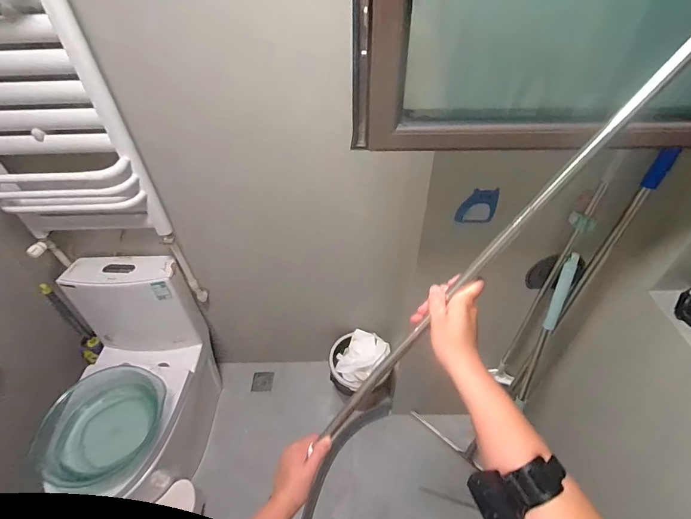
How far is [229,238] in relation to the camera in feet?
4.486

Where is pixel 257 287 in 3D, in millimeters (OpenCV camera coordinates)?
(-365, 118, 1538)

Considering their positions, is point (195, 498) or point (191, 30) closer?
point (191, 30)

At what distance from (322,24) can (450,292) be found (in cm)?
89.0

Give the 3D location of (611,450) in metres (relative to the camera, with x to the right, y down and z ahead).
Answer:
(0.767, 0.550, 1.069)

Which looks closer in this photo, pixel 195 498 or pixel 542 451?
pixel 542 451

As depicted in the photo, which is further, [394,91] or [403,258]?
[403,258]

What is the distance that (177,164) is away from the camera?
1.067 m

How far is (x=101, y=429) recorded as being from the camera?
1172 mm

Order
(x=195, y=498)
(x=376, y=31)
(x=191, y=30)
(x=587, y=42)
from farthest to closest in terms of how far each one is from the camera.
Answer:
(x=195, y=498), (x=587, y=42), (x=191, y=30), (x=376, y=31)

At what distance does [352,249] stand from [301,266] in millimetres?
223

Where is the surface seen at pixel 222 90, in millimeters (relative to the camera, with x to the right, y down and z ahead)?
(-340, -466, 1023)

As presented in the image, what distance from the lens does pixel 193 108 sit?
998mm

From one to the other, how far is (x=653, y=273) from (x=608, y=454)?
0.564 metres

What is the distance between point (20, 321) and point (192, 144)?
3.140 feet

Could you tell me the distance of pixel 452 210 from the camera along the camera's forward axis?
857 millimetres

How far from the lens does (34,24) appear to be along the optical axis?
2.545ft

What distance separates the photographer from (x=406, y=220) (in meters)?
1.426

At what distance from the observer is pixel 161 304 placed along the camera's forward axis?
4.383 feet

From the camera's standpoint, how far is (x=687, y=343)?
0.816m

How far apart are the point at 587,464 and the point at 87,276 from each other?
5.536 ft

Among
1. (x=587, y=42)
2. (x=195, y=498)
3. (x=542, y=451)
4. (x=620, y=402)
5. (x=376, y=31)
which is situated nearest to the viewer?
(x=542, y=451)

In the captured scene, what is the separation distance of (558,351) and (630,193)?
0.710m
